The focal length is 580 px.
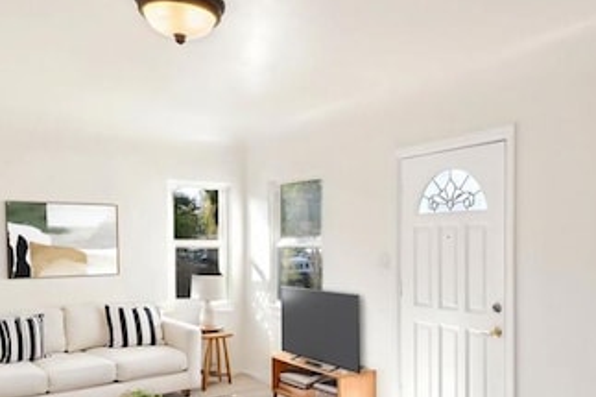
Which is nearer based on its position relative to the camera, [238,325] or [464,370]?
[464,370]

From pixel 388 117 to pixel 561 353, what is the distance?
2.12m

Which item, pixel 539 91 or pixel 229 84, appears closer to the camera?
pixel 539 91

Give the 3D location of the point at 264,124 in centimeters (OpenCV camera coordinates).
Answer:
(-28, -68, 572)

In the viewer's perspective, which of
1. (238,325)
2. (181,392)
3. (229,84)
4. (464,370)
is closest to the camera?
(464,370)

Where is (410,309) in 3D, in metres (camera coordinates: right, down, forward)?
(0.80, 0.78, 3.98)

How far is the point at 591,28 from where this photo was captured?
2.85 meters

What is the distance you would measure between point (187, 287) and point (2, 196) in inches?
70.6

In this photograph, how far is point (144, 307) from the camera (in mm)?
5565

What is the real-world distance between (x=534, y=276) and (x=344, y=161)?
204cm

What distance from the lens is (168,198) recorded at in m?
6.11

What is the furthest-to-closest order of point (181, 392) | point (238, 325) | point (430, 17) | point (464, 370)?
point (238, 325), point (181, 392), point (464, 370), point (430, 17)

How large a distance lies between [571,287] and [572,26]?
4.41ft

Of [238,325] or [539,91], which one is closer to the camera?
[539,91]

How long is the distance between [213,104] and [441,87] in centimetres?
197

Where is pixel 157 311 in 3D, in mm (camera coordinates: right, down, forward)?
(-1267, 1065, 5618)

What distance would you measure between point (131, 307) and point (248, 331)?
1249 millimetres

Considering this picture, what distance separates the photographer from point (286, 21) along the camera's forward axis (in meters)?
3.07

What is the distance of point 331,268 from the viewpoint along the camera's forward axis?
4.84 metres

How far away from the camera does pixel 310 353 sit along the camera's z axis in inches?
187

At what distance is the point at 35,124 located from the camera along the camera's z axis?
5.57 meters

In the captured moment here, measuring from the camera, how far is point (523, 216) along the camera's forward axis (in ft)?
10.4

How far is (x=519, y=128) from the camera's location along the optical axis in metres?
3.23
